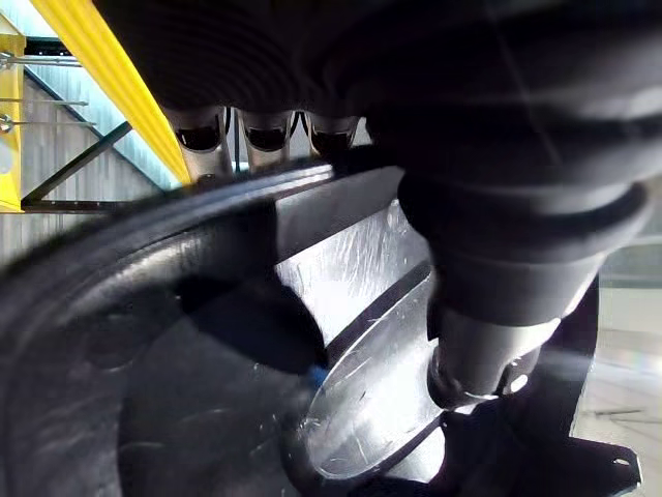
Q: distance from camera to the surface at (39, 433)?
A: Approximately 3in.
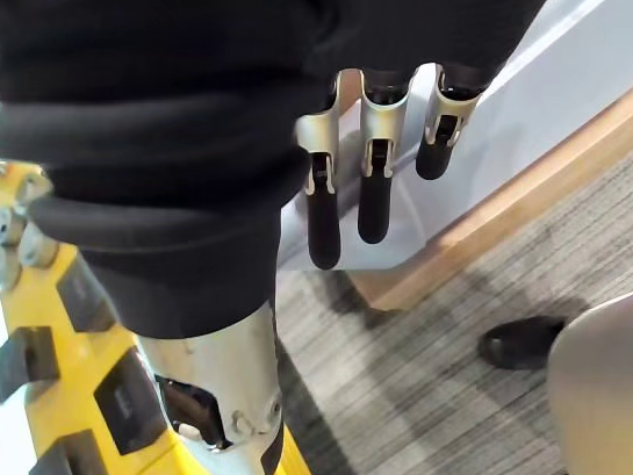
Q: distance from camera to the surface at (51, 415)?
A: Approximately 24in.
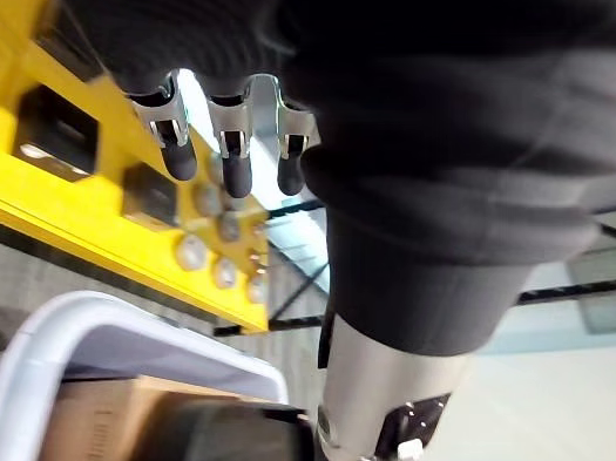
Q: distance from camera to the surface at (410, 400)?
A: Approximately 5in.
